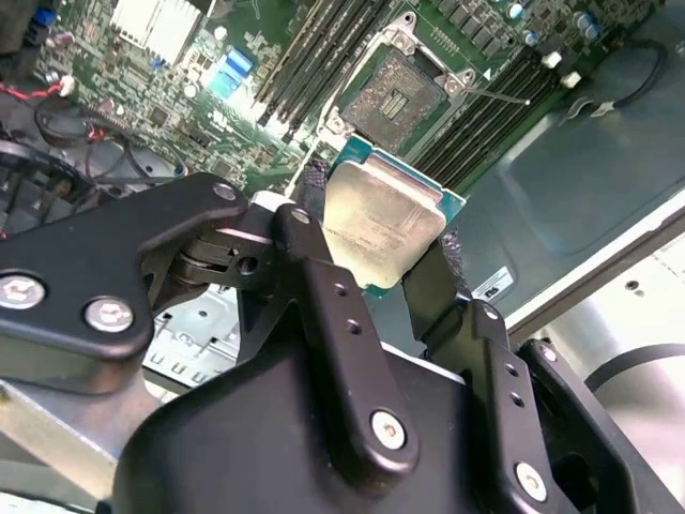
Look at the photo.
Tell me the distance between the camera and the small flat square grey-topped cpu at (383, 220). (in centimetres)
=> 14.3
Farther one, point (664, 361) or point (558, 26)?
=> point (664, 361)
Compared with point (467, 259), is point (104, 250) closer to the camera?
=> Yep
